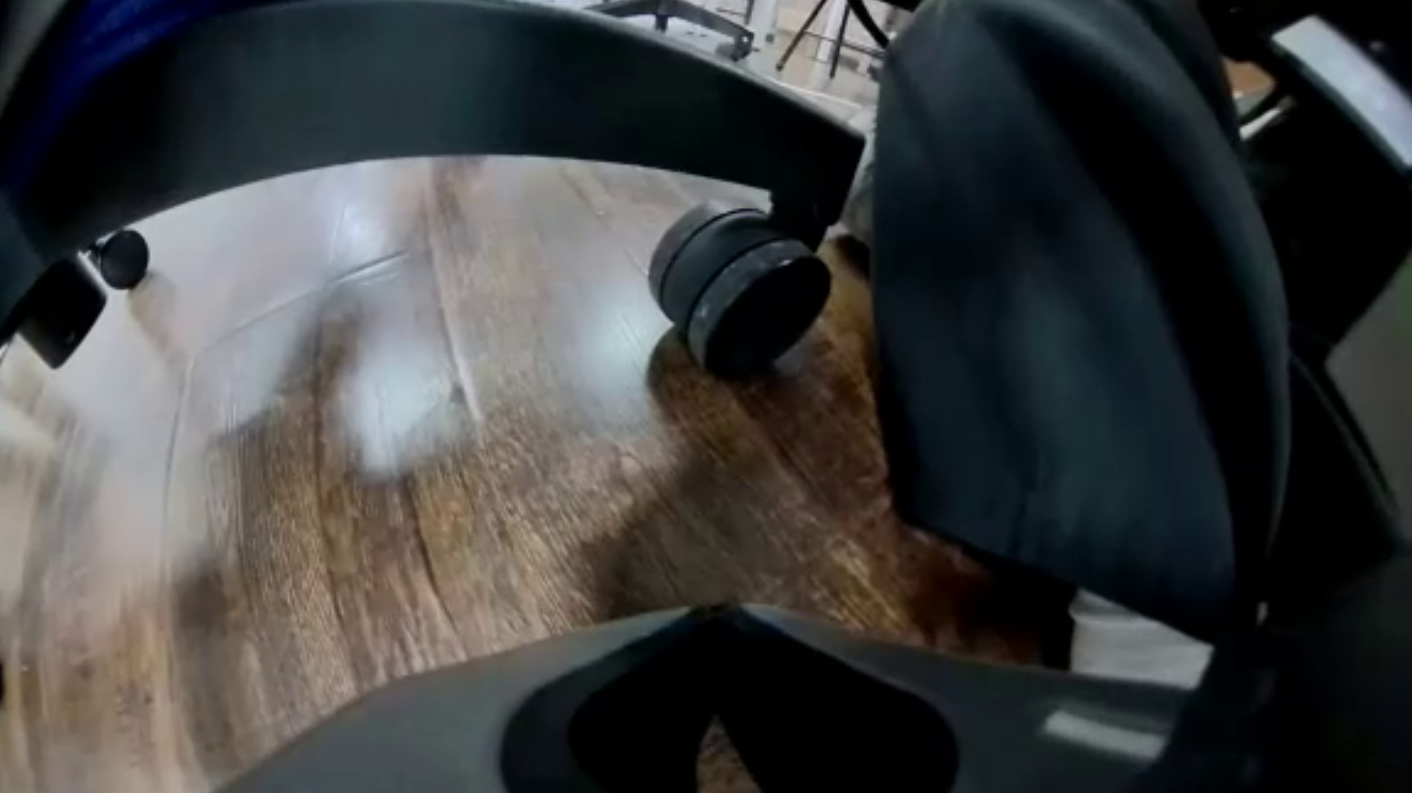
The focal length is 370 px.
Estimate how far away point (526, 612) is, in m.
0.096
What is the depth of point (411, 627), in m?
0.085
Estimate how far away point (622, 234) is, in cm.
19.8
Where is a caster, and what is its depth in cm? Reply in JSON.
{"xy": [745, 288], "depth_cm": 11.9}
